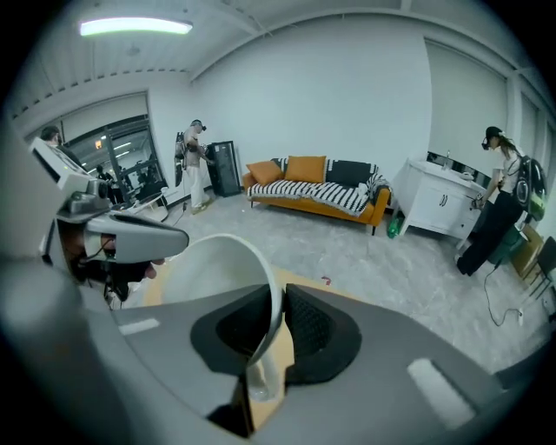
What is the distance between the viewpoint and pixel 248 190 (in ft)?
5.576

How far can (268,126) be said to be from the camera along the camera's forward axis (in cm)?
173.0

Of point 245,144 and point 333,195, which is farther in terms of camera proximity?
point 245,144

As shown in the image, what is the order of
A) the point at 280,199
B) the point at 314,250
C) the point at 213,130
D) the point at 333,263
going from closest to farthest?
the point at 333,263 → the point at 314,250 → the point at 280,199 → the point at 213,130

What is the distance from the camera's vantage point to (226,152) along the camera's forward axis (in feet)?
6.951

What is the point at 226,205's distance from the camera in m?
2.133

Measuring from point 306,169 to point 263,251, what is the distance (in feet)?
3.731

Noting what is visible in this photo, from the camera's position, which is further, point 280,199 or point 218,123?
point 218,123

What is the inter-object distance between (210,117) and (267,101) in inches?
54.75

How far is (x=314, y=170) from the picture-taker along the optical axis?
157.0 cm

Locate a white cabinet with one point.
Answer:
[439,204]

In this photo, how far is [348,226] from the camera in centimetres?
138.4

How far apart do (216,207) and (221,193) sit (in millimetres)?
515

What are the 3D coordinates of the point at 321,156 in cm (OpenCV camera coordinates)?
(53.0, -81.9, 153.9)

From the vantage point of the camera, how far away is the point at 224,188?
239.5 cm

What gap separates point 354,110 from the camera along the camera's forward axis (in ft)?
3.679

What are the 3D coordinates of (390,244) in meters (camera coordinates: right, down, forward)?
(1.106, 0.237, 1.068)

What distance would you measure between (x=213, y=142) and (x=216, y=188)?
3.355ft
